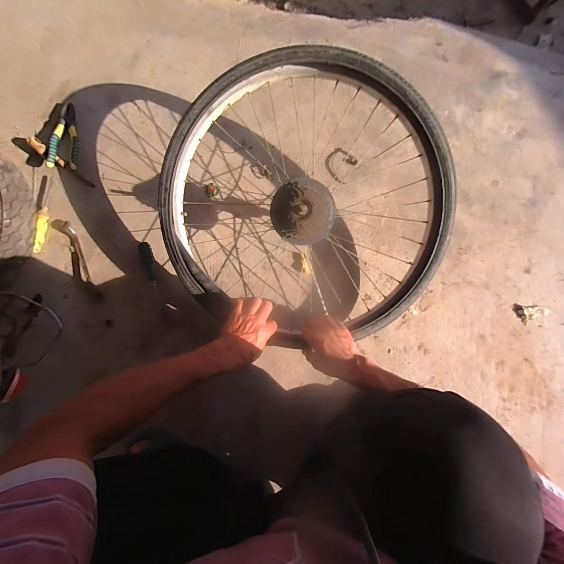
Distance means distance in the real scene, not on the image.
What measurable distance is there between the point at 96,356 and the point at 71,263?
0.255 meters

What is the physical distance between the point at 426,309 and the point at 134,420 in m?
0.599

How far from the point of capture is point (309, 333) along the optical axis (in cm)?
55.6

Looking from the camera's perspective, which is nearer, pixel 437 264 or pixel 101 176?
pixel 437 264

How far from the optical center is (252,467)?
592 mm

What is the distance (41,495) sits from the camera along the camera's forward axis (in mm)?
229

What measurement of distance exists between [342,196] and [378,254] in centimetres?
16.5

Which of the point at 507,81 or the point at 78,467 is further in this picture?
the point at 507,81

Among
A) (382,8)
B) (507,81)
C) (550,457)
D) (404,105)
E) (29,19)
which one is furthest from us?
(382,8)

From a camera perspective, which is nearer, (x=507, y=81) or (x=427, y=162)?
(x=427, y=162)

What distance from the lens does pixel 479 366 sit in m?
0.589

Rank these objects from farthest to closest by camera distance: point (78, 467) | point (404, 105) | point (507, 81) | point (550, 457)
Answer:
point (507, 81) > point (550, 457) > point (404, 105) > point (78, 467)

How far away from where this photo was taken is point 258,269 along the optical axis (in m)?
0.647

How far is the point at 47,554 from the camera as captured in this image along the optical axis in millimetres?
198

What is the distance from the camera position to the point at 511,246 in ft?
2.036

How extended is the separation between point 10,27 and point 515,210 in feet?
4.798

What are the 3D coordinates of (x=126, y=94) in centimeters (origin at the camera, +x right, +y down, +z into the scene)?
(-43.1, -52.1, 73.8)

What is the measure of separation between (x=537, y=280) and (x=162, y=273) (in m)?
0.885

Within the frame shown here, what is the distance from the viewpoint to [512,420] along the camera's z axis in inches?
22.58

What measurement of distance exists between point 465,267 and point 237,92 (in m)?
0.621

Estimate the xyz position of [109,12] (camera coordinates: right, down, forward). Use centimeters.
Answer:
(-50.3, -78.9, 77.6)

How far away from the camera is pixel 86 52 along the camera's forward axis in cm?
74.4

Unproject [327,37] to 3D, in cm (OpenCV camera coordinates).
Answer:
(12.2, -65.5, 71.0)
